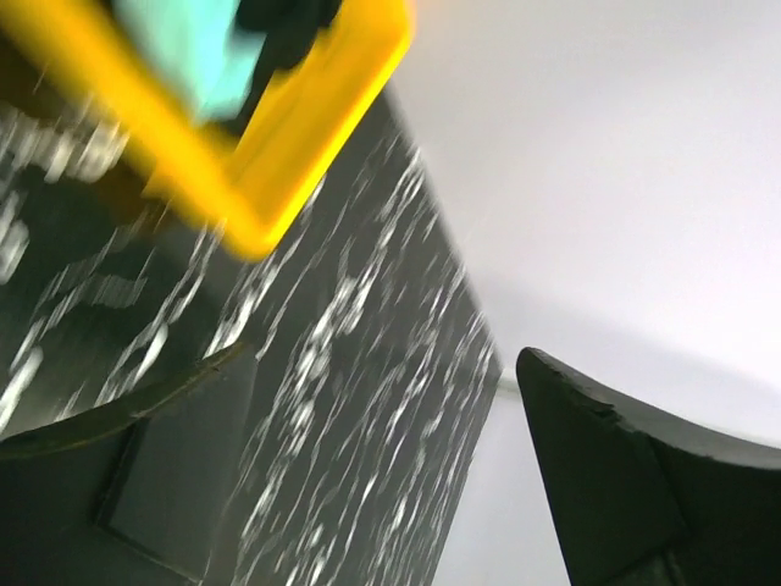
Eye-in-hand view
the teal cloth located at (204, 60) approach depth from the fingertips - 17.5 cm
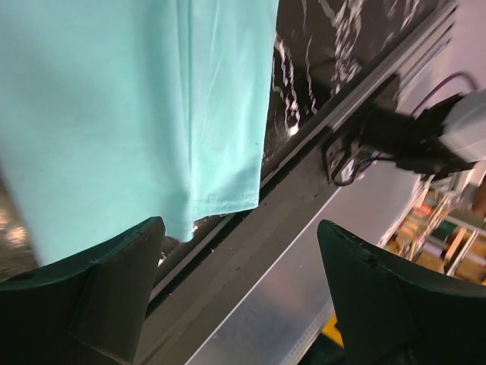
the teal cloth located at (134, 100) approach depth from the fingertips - 8.2 cm
